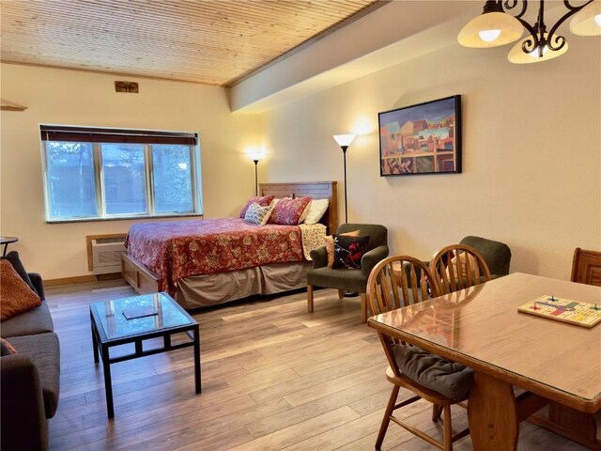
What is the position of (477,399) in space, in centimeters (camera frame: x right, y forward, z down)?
(61, 138, 60)

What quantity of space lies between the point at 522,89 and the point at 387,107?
1373 mm

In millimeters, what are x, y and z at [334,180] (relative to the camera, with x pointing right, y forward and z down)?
(414, 4848, -538)

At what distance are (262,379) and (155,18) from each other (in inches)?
125

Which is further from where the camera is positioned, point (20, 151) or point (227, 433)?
point (20, 151)

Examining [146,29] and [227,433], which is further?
[146,29]

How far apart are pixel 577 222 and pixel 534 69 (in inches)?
43.6

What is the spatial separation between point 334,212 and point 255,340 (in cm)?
211

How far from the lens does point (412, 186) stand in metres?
3.87

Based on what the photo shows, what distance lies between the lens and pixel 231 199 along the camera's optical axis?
644 centimetres

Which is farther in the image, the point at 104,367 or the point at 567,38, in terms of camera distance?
the point at 567,38

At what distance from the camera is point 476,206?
332cm

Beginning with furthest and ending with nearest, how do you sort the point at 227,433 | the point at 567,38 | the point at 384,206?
the point at 384,206 > the point at 567,38 > the point at 227,433

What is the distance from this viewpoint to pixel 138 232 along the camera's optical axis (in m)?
4.68

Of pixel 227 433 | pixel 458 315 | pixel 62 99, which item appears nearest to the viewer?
pixel 458 315

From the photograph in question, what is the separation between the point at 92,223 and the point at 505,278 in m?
5.11

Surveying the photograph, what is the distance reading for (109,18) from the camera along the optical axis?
3.54 meters

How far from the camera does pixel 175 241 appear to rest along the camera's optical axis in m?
3.73

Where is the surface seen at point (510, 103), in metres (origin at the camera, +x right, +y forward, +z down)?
(1.58, 3.02, -0.91)

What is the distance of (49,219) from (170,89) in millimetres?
2404

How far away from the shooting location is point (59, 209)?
5332 mm

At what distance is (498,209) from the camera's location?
10.4ft

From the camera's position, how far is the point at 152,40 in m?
4.16
